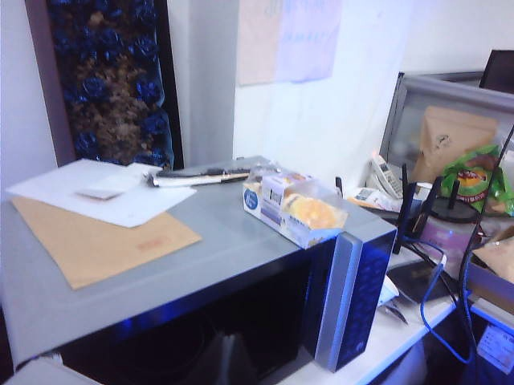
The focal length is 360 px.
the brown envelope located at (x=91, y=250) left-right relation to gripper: left
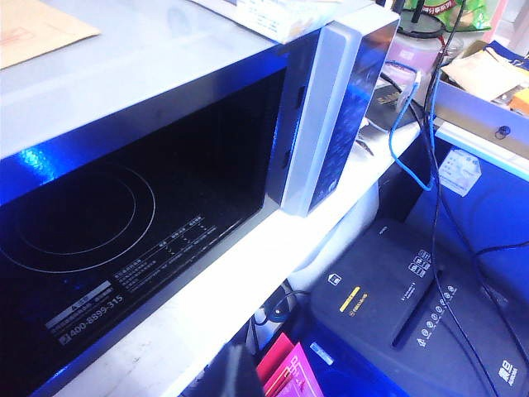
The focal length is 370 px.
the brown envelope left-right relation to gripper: left
